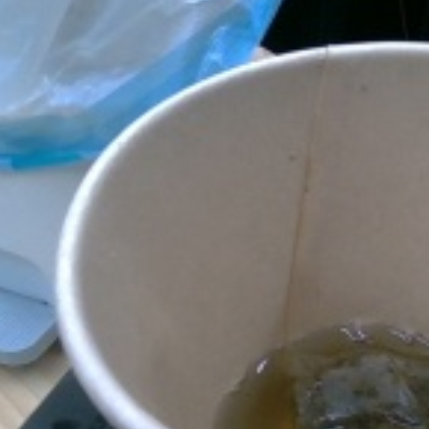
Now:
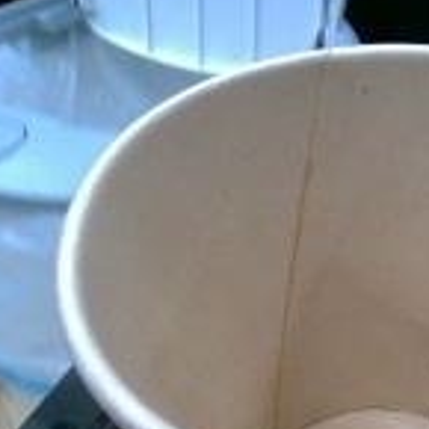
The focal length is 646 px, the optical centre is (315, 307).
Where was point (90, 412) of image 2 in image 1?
on the gripper
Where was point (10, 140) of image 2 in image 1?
out of view
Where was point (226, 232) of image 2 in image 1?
moved
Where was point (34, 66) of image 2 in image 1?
out of view
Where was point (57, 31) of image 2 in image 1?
out of view
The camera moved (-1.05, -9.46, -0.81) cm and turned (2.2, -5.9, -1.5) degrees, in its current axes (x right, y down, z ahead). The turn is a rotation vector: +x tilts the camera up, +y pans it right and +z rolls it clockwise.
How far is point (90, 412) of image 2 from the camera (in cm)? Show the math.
Match in image 1: it moves with the camera, so can't triangulate
Depth ≈ 7.2 cm
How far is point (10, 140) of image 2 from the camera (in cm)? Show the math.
Match in image 1: out of view, so can't triangulate
Depth ≈ 22.4 cm
